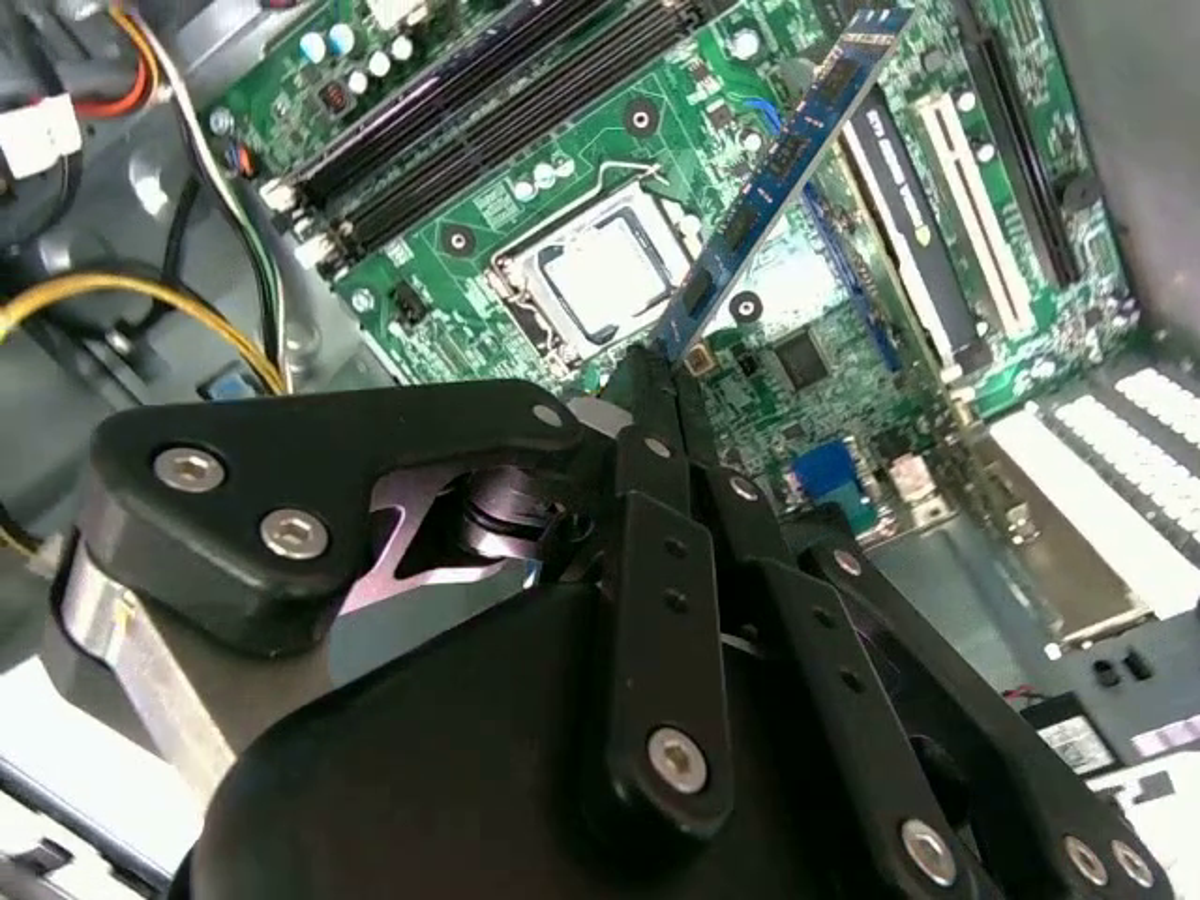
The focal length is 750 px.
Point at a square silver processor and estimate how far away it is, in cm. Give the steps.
Pixel: (602, 272)
Endpoints: (543, 315), (673, 229)
Apparent size = √((673 − 543)² + (315 − 229)²) = 156 px
Real size ≈ 5.5 cm
Distance = focal length × real size / apparent size = 750 × 5.5 / 156 = 26.4 cm
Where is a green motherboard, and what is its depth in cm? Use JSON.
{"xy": [531, 276], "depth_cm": 26.2}
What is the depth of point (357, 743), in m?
0.06
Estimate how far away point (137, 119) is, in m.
0.25
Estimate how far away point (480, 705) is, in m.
0.07
